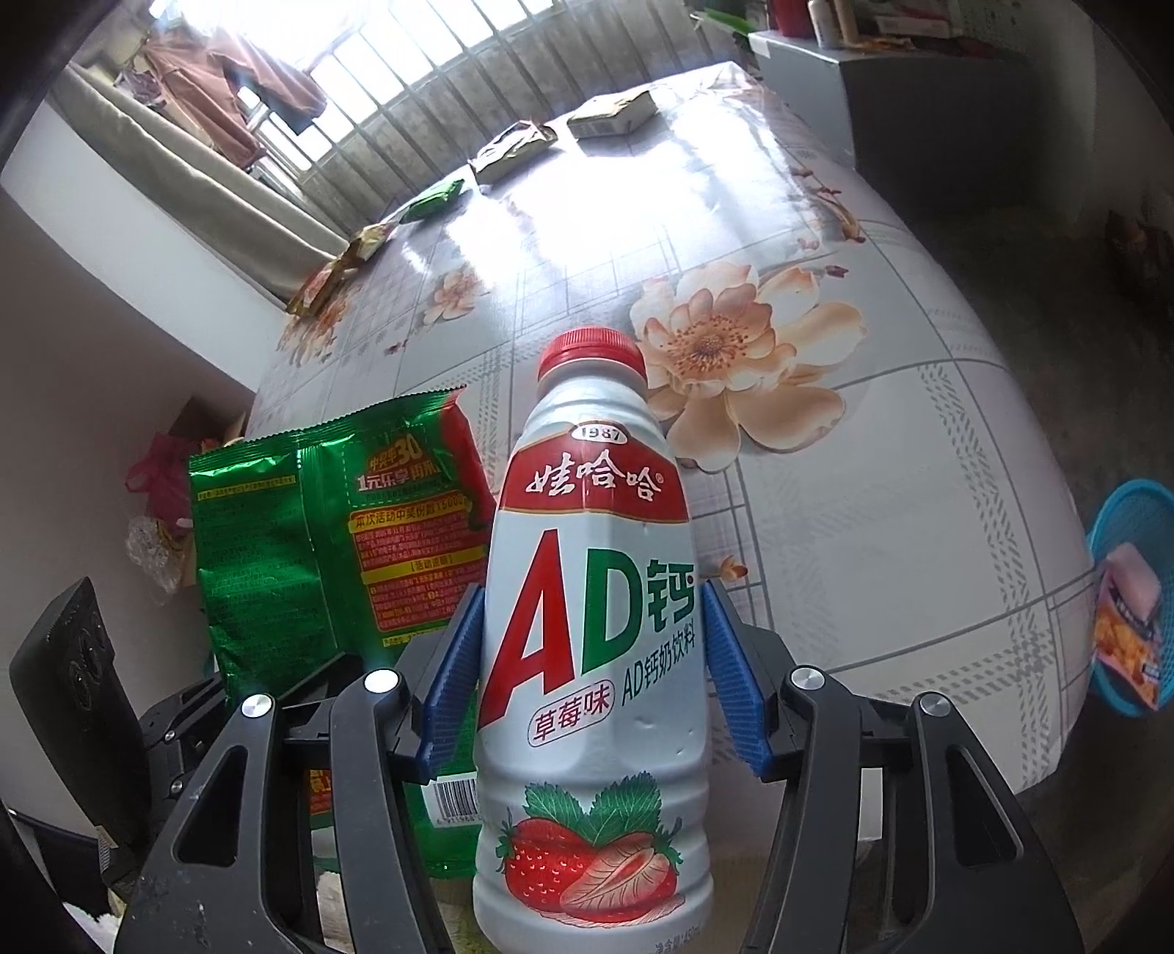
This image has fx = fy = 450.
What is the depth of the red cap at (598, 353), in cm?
15.8
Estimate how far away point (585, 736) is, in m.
0.082
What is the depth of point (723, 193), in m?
0.225
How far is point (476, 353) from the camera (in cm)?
25.9
